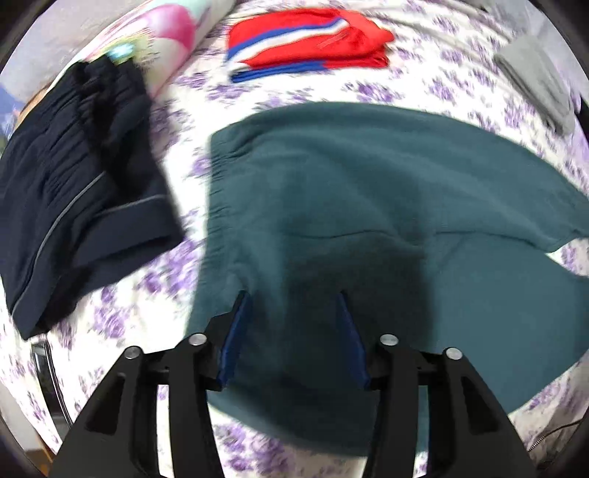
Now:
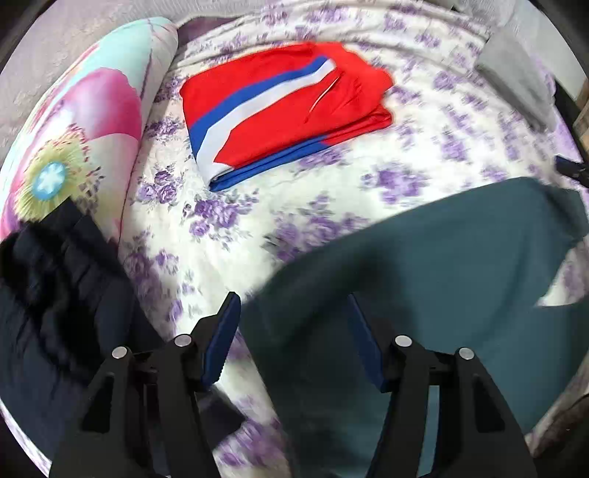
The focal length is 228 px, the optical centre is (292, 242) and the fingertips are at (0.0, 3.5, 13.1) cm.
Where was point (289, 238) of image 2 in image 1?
[273, 105]
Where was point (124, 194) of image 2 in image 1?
[167, 76]
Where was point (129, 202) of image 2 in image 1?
[168, 83]
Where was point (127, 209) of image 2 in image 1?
[166, 86]
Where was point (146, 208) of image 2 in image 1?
[180, 88]
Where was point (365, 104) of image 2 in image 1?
[363, 47]
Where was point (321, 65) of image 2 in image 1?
[336, 22]
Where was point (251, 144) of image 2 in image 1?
[268, 57]
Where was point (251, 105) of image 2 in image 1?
[276, 39]
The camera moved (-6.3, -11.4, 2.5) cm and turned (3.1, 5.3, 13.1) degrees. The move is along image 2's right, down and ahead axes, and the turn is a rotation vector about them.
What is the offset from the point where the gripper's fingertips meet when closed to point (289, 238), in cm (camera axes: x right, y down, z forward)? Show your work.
Match in image 1: (273, 105)
Lens distortion: too large to triangulate
Depth ≈ 17.6 cm
Right of the camera = (x - centre x) × depth / focal length = (289 - 292) × 17.6 / 228 = -0.2 cm
Down from the camera = (y - centre y) × depth / focal length = (238 - 242) × 17.6 / 228 = -0.3 cm
Offset = (right, down, depth) - fingertips = (-0.2, -0.3, 17.6) - (0.0, 3.5, 13.1) = (-0.2, -3.8, 4.5) cm
Between the fingers? no
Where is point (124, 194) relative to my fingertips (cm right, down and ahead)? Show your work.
Match in image 1: (167, 76)
Lens distortion: too large to triangulate
Depth ≈ 16.8 cm
Right of the camera ≈ -15.9 cm
Down from the camera ≈ -4.5 cm
Offset = (right, down, depth) - fingertips = (-15.9, -4.5, 16.8) - (0.0, 3.5, 13.1) = (-15.9, -8.0, 3.7) cm
Between the fingers? no
